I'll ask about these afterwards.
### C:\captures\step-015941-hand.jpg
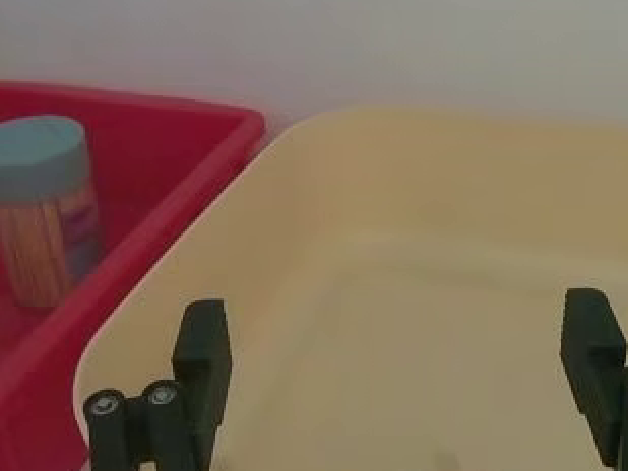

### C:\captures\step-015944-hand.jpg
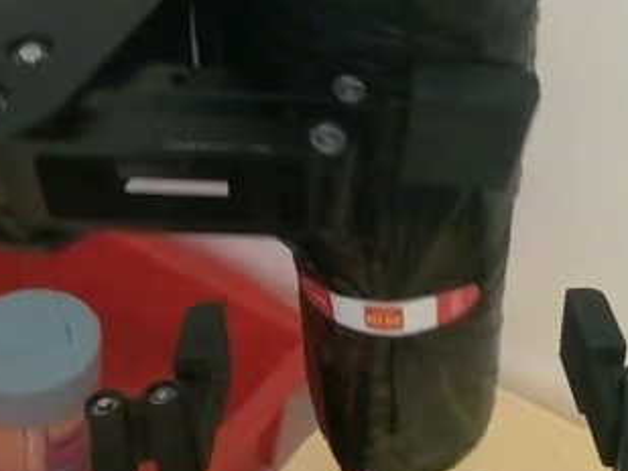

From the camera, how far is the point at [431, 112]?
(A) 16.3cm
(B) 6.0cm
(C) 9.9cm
(C)
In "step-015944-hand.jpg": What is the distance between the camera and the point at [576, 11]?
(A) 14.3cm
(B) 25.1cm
(B)
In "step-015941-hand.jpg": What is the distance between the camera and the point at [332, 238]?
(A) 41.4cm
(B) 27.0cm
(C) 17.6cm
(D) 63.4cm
(A)
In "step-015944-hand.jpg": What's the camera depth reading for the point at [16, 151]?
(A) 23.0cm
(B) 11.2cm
(B)
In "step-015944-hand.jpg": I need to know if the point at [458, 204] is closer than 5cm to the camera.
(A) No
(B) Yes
(A)
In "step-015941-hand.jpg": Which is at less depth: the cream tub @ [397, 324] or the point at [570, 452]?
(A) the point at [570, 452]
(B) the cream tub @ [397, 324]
(A)
